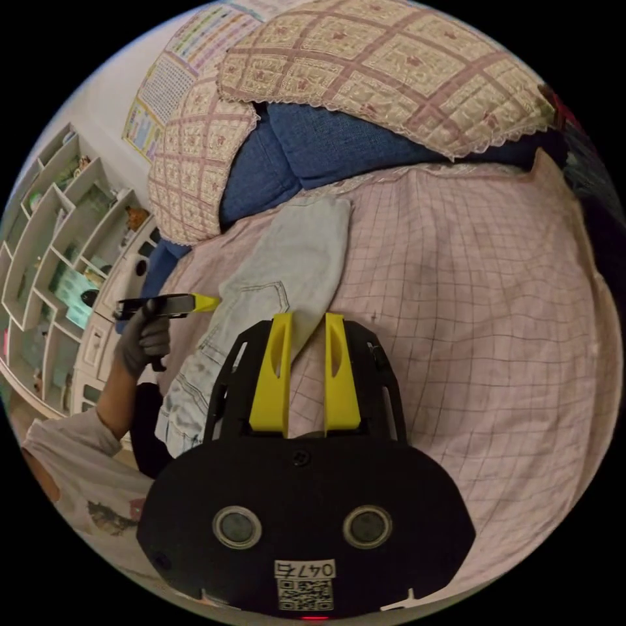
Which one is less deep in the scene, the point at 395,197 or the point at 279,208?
the point at 395,197
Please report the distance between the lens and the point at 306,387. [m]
0.177 m
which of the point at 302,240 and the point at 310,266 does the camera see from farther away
the point at 302,240
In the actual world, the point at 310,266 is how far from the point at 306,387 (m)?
0.155 m
